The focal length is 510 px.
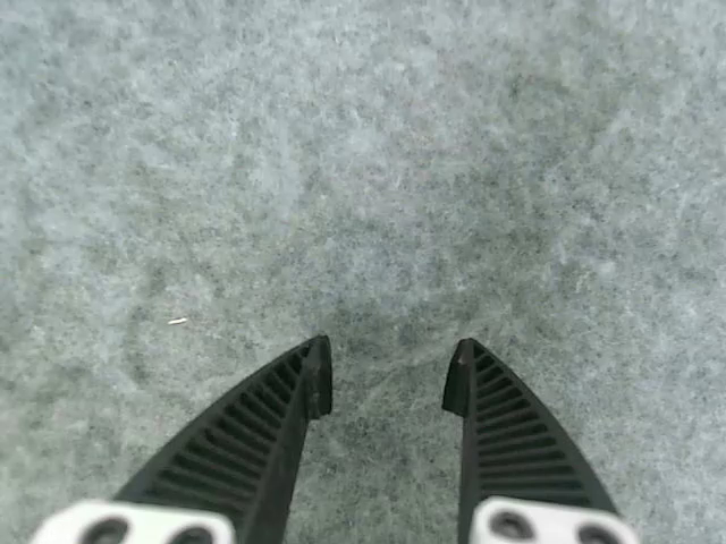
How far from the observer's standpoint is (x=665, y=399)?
0.479ft

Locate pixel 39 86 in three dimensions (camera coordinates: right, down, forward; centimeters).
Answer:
(-8.6, -4.8, 13.2)

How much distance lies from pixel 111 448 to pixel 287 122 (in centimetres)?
9.4

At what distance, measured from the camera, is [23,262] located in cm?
12.7

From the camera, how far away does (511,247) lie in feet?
0.472

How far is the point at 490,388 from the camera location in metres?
0.110

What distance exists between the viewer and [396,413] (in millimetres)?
136

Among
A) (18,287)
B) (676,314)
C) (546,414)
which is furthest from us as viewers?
(676,314)

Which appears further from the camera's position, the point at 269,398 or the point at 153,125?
the point at 153,125

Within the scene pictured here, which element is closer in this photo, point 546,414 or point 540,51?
point 546,414

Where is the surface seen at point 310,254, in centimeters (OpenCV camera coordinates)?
(-1.7, -0.5, 13.7)

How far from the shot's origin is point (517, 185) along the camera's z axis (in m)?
0.146

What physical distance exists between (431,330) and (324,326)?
0.029 meters

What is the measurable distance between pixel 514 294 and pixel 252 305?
0.072 metres

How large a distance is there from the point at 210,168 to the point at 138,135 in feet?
0.065

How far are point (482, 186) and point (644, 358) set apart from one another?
0.067 m

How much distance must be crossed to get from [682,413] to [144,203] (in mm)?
159

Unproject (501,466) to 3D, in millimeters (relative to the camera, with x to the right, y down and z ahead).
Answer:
(22, 33, 89)

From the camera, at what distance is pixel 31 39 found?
132mm

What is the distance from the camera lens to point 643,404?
145 millimetres

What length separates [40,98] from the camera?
131mm

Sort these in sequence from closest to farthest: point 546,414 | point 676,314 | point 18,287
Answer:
point 546,414
point 18,287
point 676,314

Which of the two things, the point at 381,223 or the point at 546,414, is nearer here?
the point at 546,414
